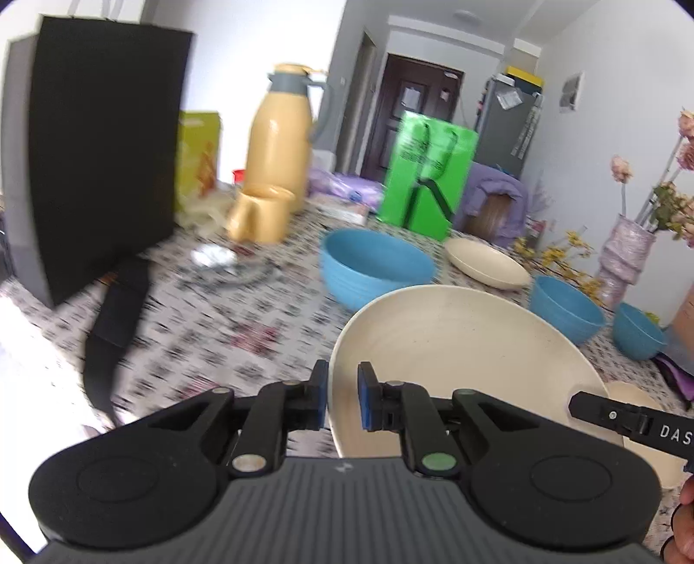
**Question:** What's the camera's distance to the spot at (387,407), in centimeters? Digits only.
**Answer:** 9.9

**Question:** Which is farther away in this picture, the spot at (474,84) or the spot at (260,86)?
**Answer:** spot at (474,84)

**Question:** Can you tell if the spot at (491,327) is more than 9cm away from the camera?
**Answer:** yes

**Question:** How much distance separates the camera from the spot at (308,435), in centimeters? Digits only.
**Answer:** 23.8

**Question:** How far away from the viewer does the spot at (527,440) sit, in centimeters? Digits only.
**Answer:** 6.0

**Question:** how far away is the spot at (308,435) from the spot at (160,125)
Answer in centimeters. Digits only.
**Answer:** 41.3

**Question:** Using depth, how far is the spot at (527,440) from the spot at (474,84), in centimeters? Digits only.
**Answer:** 516.4

